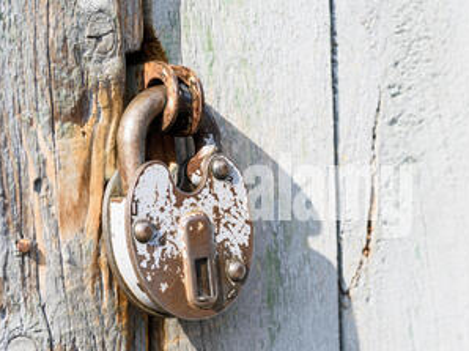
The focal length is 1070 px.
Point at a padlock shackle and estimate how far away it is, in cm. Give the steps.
Location: (137, 129)
Edge pixels: (123, 192), (156, 85)
Span in pixels = √((156 - 123)² + (192 - 85)²) = 112 px
Physical span ≈ 5.7 cm
Depth = focal length × physical span / span in pixels = 1070 × 5.7 / 112 = 54.5 cm
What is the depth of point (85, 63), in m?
0.551
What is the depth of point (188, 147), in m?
0.586
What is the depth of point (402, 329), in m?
0.670
